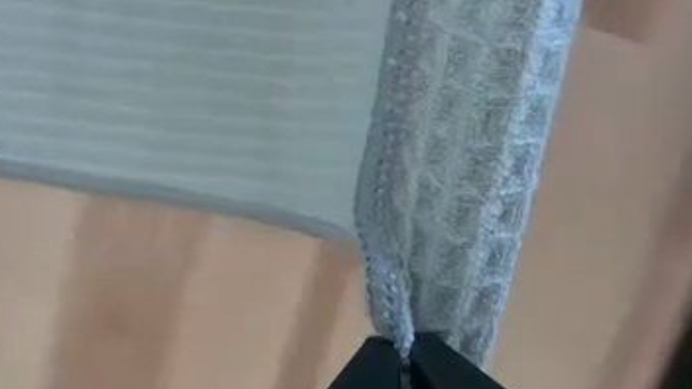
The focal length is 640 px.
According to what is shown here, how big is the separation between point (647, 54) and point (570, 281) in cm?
8.5

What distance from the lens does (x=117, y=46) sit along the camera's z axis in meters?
0.231

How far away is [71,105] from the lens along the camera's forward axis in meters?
0.234

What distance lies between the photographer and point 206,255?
9.51 inches

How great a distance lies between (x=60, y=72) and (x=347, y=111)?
10.5 cm

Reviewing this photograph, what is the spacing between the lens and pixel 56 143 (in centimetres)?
23.6

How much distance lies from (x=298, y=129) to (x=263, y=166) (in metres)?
0.019

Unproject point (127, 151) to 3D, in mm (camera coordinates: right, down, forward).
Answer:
(-81, -16, 236)

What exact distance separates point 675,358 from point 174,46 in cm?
22.3

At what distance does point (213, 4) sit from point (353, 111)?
6.1 cm

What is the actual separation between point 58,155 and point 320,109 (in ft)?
0.323

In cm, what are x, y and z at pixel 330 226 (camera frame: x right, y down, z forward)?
(-0.6, 1.2, 24.0)

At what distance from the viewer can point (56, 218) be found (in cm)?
24.0

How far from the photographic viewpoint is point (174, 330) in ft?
0.807

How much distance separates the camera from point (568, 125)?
0.767 feet

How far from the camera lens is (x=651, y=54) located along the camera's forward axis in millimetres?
230

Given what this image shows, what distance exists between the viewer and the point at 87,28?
231mm

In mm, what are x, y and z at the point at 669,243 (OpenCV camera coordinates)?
(121, 19, 239)
